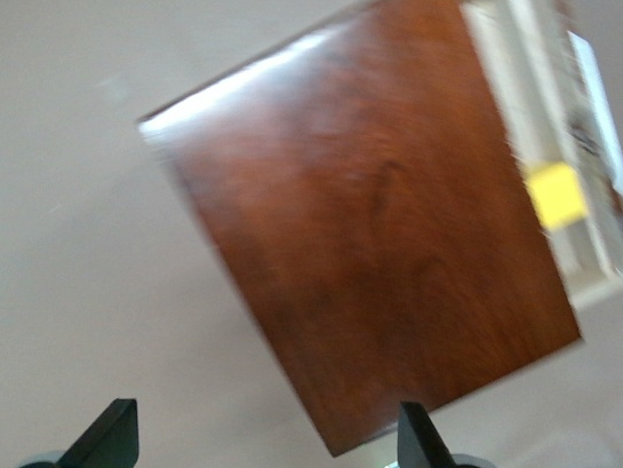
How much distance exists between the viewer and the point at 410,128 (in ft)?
1.140

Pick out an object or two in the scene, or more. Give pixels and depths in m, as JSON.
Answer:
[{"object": "yellow block", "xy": [556, 193], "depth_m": 0.407}]

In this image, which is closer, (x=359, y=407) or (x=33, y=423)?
(x=359, y=407)

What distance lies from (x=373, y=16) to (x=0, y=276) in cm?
54.3

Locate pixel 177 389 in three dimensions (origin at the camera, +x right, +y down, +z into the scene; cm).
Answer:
(-18.8, 21.8, 60.9)

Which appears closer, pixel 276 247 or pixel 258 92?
pixel 258 92

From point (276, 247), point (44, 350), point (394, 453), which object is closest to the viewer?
point (276, 247)

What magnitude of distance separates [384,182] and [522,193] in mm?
115

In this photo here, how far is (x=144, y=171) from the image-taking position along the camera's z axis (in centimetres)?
53.9

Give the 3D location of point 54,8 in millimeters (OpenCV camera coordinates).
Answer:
(-289, -253, 490)

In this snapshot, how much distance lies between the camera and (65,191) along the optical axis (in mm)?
536

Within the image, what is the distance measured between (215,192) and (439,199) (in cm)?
17.9

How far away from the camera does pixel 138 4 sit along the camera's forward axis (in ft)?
1.627

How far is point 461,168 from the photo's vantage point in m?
0.357

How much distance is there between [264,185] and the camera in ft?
1.142

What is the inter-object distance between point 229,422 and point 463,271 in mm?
426

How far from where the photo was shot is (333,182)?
35.1cm

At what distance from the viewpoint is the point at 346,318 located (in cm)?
37.7
